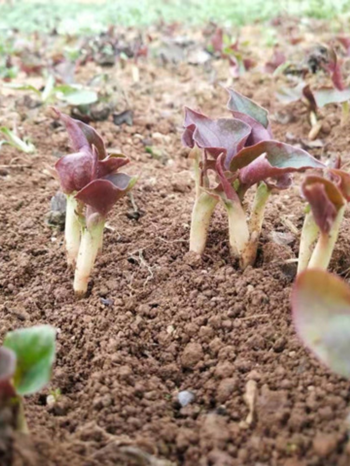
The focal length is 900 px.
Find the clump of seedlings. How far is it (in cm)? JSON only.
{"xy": [88, 195], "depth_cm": 50.9}
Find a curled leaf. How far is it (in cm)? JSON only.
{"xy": [270, 162], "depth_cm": 51.0}
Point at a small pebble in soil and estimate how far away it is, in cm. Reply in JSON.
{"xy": [57, 210], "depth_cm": 65.9}
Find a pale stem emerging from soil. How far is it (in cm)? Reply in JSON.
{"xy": [255, 224], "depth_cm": 54.7}
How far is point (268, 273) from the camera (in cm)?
53.6
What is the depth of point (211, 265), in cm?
56.1
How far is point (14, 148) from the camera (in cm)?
78.3
